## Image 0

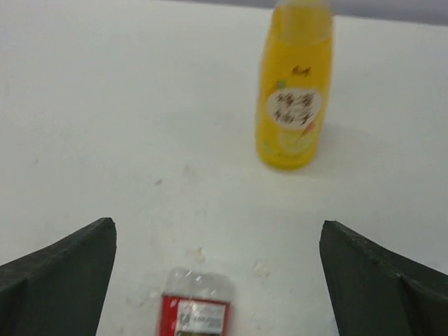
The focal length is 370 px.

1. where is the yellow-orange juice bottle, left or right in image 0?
right
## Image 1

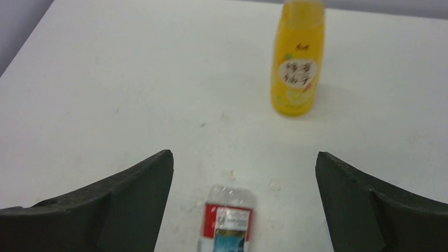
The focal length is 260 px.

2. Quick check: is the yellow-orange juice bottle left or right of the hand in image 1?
right
